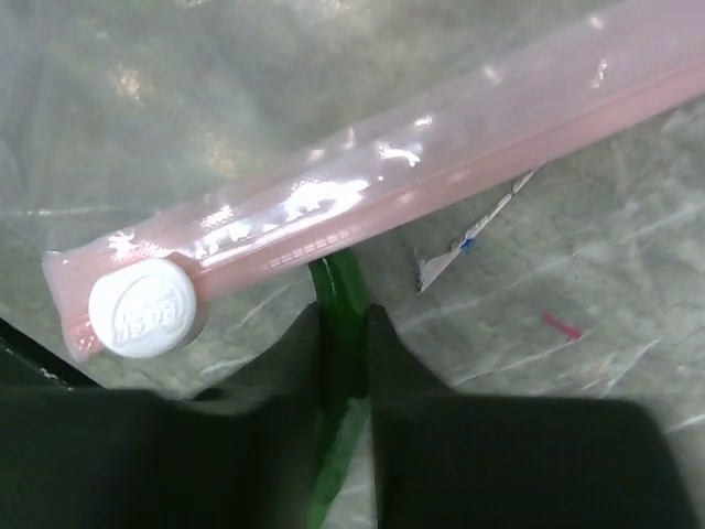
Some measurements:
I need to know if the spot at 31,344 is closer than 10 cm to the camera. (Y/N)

N.

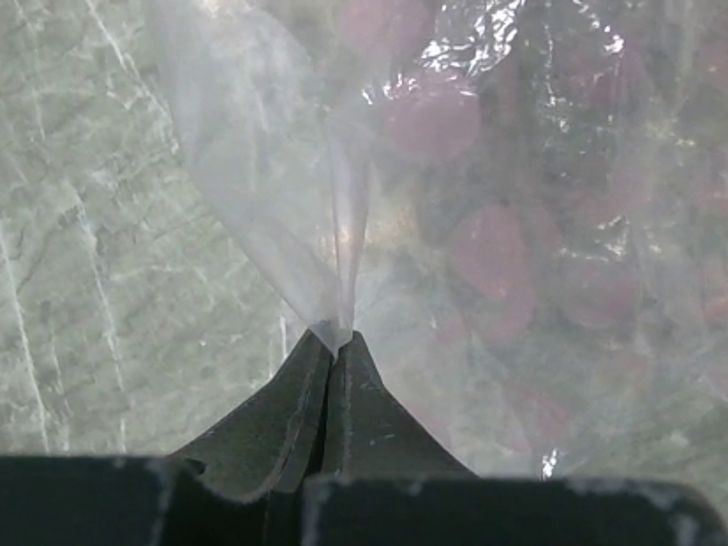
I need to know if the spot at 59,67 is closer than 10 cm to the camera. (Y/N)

N.

